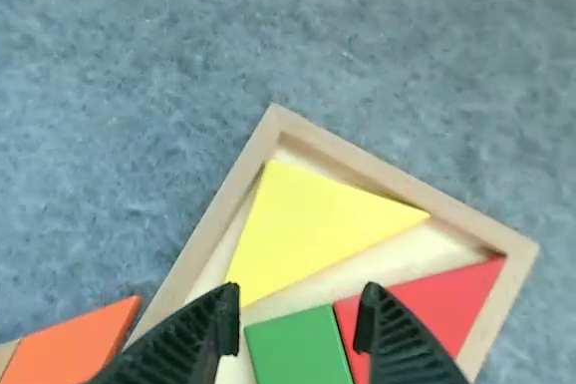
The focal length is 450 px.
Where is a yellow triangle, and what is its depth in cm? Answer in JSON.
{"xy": [311, 221], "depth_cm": 18.2}
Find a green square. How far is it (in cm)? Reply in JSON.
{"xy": [298, 361], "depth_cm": 17.1}
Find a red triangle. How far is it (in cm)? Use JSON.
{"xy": [436, 296], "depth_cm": 17.4}
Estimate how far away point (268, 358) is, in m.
0.172
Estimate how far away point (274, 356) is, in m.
0.172
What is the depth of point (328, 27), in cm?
20.6
